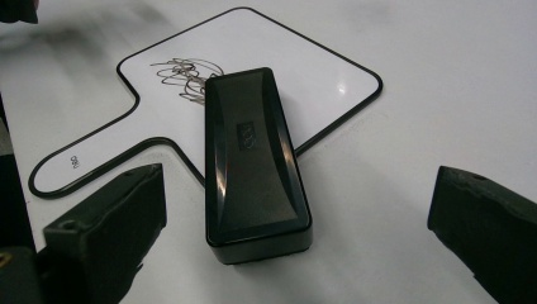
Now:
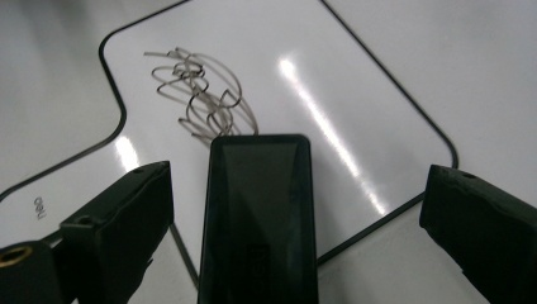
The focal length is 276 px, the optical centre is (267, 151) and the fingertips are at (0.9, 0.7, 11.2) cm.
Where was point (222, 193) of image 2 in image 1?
[216, 103]
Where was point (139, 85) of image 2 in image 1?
[148, 81]
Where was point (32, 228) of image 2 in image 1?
[69, 174]
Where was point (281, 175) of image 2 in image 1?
[255, 87]
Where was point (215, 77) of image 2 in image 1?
[204, 68]
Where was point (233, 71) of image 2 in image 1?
[216, 63]
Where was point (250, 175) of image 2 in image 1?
[233, 91]
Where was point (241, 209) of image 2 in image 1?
[230, 108]
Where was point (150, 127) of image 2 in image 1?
[158, 102]
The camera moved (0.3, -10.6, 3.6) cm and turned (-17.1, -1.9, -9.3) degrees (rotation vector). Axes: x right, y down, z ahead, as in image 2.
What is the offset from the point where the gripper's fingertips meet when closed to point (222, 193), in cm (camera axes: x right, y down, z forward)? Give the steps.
Match in image 1: (216, 103)
Lens distortion: small
With the camera's turn undone = (216, 103) rotated by (17.1, 1.9, 9.3) degrees = (237, 3)
Parallax in y = 3 - 193 = -190 px
Pixels from centre = 3 - 151 = -148 px
Depth = (focal length × move down - pixels from centre × move ahead) / parallax = (276 × (-10.6) - (-148) × 3.6) / (-190) = (-2925.6 - (-532.8)) / (-190) = -2392.8 / (-190) = 12.6 cm
Right of the camera = (x - centre x) × depth / focal length = (222 - 267) × 12.6 / 276 = -2.1 cm
Down from the camera = (y - centre y) × depth / focal length = (193 - 151) × 12.6 / 276 = 1.9 cm
Offset = (right, down, depth) - fingertips = (-2.1, 1.9, 12.6) - (0.9, 0.7, 11.2) = (-3.0, 1.2, 1.4) cm
Would closing now pinch that exact spot? maybe
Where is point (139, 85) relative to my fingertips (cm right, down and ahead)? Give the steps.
Match in image 1: (148, 81)
Lens distortion: small
With the camera's turn undone = (148, 81) rotated by (17.1, 1.9, 9.3) degrees = (164, -36)
Parallax in y = -36 - 85 = -121 px
Pixels from centre = -36 - 151 = -187 px
Depth = (focal length × move down - pixels from centre × move ahead) / parallax = (276 × (-10.6) - (-187) × 3.6) / (-121) = (-2925.6 - (-673.2)) / (-121) = -2252.4 / (-121) = 18.6 cm
Right of the camera = (x - centre x) × depth / focal length = (139 - 267) × 18.6 / 276 = -8.6 cm
Down from the camera = (y - centre y) × depth / focal length = (85 - 151) × 18.6 / 276 = -4.4 cm
Offset = (right, down, depth) - fingertips = (-8.6, -4.4, 18.6) - (0.9, 0.7, 11.2) = (-9.5, -5.1, 7.4) cm
Would closing now pinch that exact spot? no
